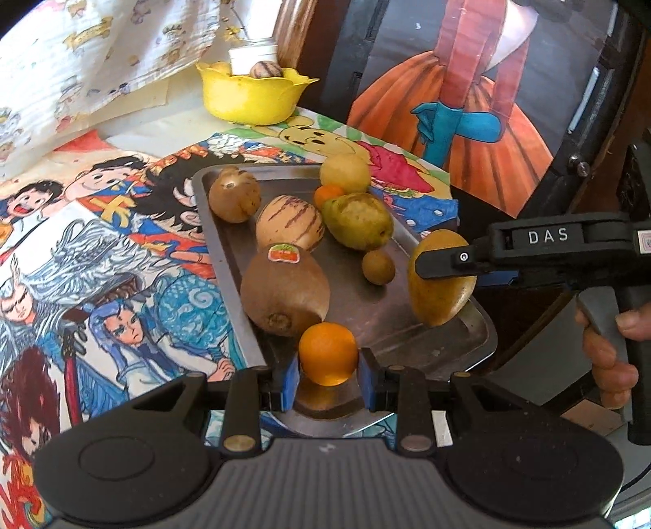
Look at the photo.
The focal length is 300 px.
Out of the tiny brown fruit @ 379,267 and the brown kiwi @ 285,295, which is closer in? brown kiwi
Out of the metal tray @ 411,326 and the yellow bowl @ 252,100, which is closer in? metal tray
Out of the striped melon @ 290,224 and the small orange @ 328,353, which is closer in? small orange
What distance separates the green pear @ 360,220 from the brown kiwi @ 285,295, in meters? 0.11
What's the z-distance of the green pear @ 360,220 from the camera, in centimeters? 24
